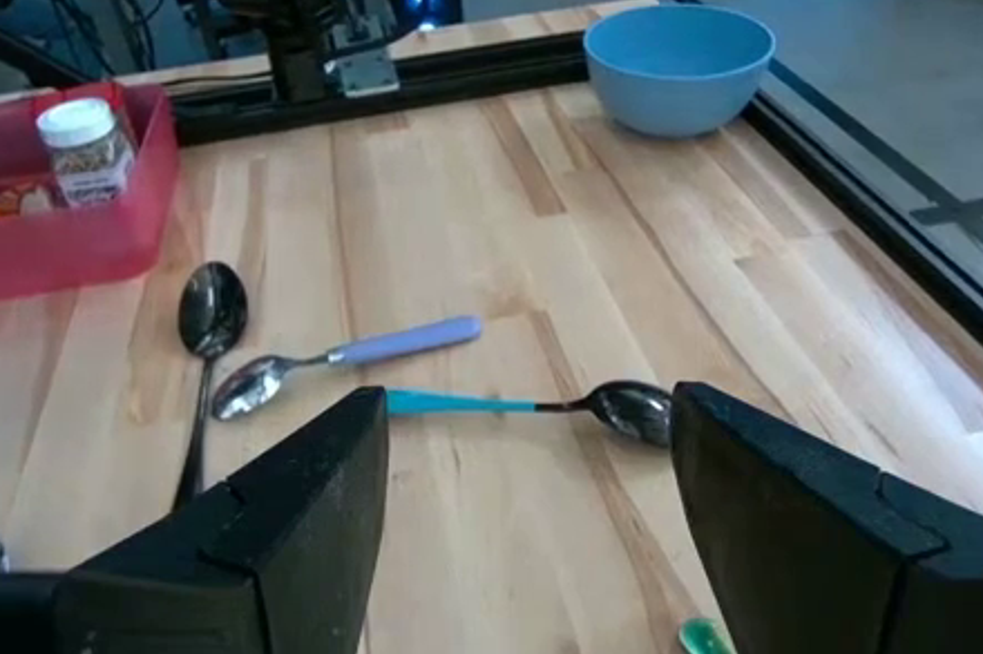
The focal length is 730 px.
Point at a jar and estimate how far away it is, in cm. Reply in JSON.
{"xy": [81, 128], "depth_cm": 46.6}
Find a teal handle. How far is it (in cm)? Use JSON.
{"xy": [407, 402], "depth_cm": 39.6}
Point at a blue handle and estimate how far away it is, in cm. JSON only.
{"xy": [459, 329], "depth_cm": 44.0}
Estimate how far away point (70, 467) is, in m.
0.391
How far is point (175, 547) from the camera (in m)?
0.061
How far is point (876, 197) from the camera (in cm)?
49.2
